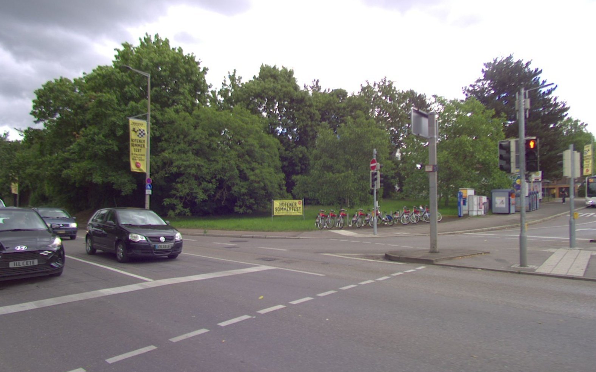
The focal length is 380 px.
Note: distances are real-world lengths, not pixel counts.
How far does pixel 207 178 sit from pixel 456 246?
746 inches

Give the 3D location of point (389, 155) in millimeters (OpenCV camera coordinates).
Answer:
(6886, -2209, 28788)

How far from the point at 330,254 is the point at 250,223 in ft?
39.0

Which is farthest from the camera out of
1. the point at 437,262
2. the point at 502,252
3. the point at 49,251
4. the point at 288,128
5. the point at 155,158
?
the point at 288,128

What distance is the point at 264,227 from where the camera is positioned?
71.3 ft

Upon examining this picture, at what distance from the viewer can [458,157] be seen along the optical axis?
3643cm

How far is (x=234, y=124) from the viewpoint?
2909 centimetres

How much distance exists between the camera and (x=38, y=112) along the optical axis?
3509 centimetres

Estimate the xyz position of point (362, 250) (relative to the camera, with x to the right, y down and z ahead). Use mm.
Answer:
(2214, 2158, 12913)

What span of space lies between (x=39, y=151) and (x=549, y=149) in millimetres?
58003

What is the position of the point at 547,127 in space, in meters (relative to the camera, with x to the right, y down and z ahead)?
(29.58, -6.67, 46.07)

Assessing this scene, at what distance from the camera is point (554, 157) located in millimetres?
45027

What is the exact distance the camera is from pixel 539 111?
44111mm

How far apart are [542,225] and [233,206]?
23533 millimetres

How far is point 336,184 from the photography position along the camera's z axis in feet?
84.2

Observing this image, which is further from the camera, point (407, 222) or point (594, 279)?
point (407, 222)

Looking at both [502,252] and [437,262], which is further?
[502,252]

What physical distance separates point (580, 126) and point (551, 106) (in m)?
41.2

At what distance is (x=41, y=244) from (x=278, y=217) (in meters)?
23.4

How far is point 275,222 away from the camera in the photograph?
77.4 feet

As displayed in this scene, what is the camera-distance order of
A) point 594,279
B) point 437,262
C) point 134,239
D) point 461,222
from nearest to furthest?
point 594,279, point 134,239, point 437,262, point 461,222

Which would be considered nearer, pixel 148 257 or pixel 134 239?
pixel 134 239

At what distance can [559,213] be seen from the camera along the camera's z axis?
28962 millimetres
